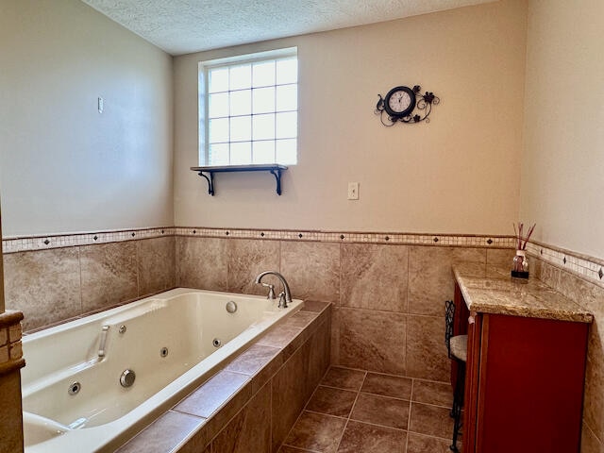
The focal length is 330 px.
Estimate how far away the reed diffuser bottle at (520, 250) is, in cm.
163.3
